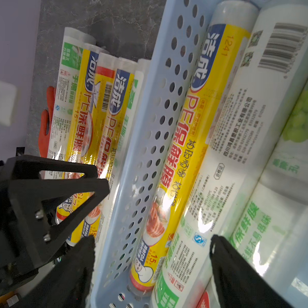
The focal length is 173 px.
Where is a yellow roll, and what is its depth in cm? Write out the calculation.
Location: (172, 170)
Opposite edges: (172, 139), (205, 151)
Size in pixels = sqrt((205 - 172)^2 + (151 - 139)^2) = 35 px
Actual size: about 3.4 cm
Depth = focal length * actual size / size in pixels = 173 * 3.4 / 35 = 16.8 cm
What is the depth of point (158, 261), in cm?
20.2
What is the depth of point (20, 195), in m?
0.12
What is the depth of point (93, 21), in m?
0.29
